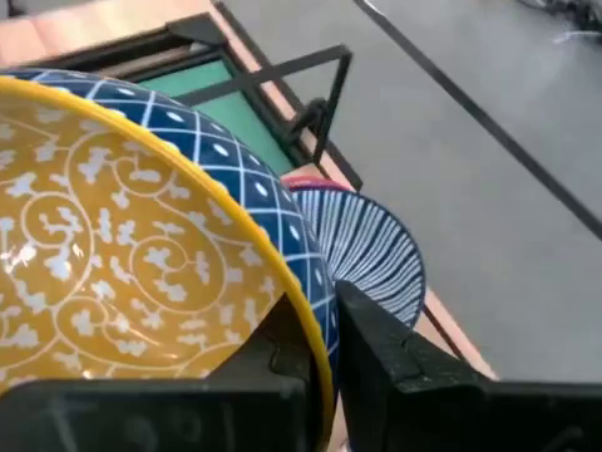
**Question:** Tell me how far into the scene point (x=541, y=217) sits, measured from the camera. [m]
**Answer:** The depth is 1.580 metres.

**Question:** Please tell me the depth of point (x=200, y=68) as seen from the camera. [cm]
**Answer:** Estimated at 49.1 centimetres.

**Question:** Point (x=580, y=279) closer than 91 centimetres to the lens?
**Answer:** No.

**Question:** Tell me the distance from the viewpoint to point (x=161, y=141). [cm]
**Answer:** The camera is 7.5 centimetres from point (x=161, y=141).

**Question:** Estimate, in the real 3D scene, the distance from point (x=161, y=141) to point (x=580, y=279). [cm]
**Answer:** Close to 175.4 centimetres.

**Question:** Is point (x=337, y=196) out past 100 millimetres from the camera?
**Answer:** Yes.

